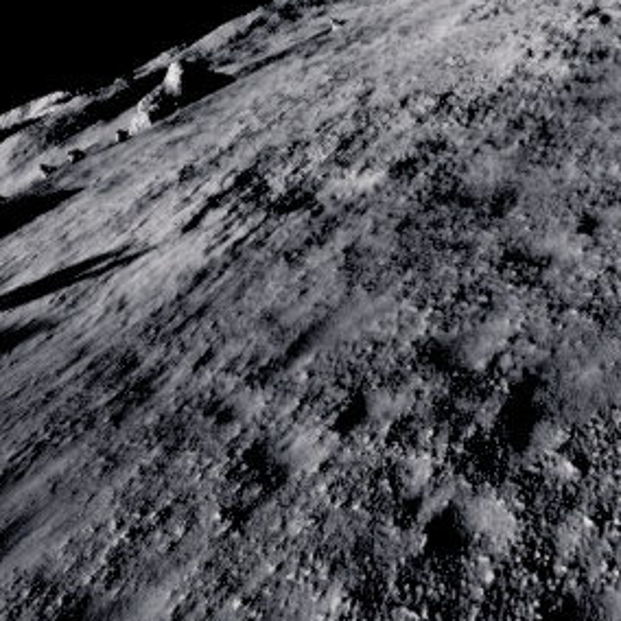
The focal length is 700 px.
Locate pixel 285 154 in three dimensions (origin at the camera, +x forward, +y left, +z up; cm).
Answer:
(2566, 76, 574)

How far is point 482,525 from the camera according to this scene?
485 cm

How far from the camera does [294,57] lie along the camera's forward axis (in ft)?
232

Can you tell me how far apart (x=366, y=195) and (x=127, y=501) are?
31.5 feet

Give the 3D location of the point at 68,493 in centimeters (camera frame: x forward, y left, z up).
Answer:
(850, 265, -204)

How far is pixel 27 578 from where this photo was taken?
711cm

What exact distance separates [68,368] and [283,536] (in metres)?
8.89

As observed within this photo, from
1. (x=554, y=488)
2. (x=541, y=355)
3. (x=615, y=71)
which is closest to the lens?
(x=554, y=488)

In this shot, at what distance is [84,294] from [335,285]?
11007 millimetres

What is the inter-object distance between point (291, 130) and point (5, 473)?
2251cm

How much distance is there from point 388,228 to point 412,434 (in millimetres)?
6726

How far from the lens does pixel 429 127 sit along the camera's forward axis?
1838cm

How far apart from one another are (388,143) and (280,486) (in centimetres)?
1428

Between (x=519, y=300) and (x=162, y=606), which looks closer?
(x=162, y=606)

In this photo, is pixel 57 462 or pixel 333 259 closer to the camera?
pixel 57 462

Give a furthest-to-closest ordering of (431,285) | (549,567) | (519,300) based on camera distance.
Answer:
(431,285)
(519,300)
(549,567)

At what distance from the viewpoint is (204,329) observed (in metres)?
12.1

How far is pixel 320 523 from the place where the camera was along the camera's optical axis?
19.0ft

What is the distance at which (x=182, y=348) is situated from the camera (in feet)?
38.4

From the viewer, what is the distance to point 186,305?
14.0 m

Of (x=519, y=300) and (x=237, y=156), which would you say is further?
(x=237, y=156)

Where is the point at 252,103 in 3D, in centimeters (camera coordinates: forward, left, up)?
(4929, 372, 1449)

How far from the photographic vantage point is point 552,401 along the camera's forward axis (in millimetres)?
5714
